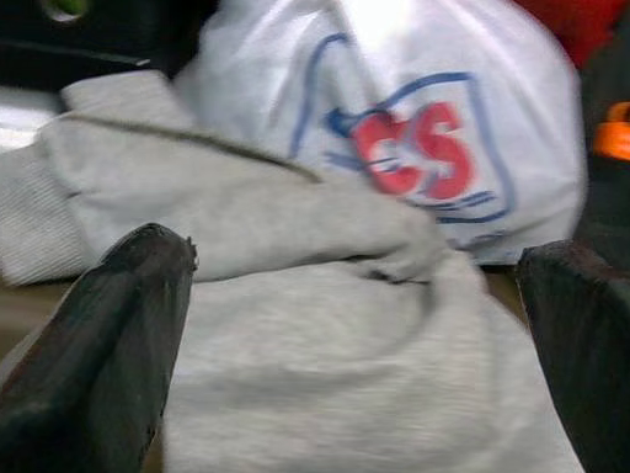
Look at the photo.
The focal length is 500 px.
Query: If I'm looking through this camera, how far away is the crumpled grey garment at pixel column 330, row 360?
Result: 9.2 inches.
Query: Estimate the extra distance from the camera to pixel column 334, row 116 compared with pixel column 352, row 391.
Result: 4.3 inches.
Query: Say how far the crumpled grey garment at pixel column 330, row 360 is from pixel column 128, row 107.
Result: 7.6 inches.
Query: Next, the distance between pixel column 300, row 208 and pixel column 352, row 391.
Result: 4.2 inches.
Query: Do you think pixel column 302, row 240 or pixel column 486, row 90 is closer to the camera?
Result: Pixel column 302, row 240.
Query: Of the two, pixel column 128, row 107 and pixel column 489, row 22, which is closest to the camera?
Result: Pixel column 128, row 107.
